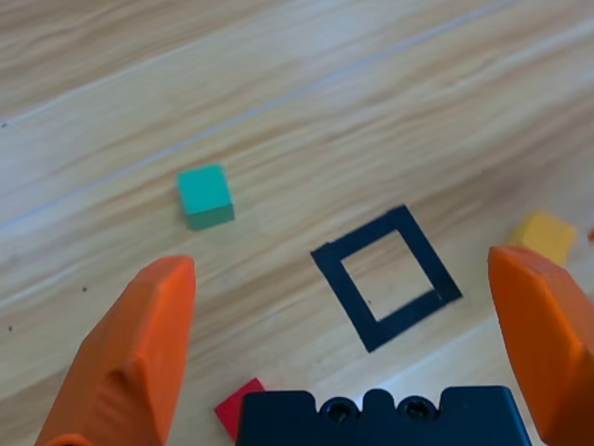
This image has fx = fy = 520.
distance camera the spot at pixel <356, 225>
A. 166 cm
B. 307 cm
C. 48 cm
D. 89 cm
C.
Which of the spot at pixel <453, 1> and the spot at pixel <3, 285> is at the front, depth-wise?
A. the spot at pixel <3, 285>
B. the spot at pixel <453, 1>
A.
Report the point-to-point distance between the spot at pixel <356, 225> and the spot at pixel <185, 64>.
A. 24 cm
B. 12 cm
A.
The spot at pixel <111, 102> or the spot at pixel <281, 384>, farther from camera?
A. the spot at pixel <281, 384>
B. the spot at pixel <111, 102>
B.
Say the depth of the spot at pixel <185, 64>.
A. 54 cm
B. 10 cm
C. 31 cm
D. 18 cm
A.
Range to the spot at pixel <60, 174>?
A. 49 cm
B. 28 cm
A.
